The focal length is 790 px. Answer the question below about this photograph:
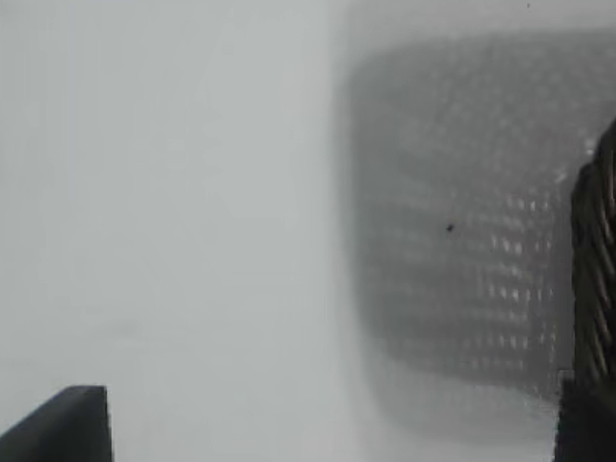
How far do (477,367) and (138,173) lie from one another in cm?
17.8

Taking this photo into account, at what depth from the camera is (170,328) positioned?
14.11 inches

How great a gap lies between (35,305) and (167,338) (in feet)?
0.19

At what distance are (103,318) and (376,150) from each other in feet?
0.47

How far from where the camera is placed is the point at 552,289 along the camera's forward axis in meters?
0.36

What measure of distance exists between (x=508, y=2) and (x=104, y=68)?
7.06 inches

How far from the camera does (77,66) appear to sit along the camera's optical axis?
348 mm

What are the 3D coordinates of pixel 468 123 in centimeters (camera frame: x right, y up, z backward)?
(7.2, 4.9, -35.5)

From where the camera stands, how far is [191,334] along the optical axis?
359 millimetres

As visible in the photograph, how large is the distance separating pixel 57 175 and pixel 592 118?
24.0 cm

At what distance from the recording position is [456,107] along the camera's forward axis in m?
0.35

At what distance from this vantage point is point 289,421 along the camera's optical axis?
1.190ft

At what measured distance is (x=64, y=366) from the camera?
0.36m

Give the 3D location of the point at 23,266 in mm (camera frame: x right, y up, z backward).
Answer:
(-125, -16, -355)

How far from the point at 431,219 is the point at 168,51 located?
13.8cm

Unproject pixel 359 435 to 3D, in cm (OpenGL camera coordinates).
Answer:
(2.4, -9.5, -36.4)

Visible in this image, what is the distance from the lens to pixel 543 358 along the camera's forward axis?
1.191ft

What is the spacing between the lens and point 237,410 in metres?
0.36
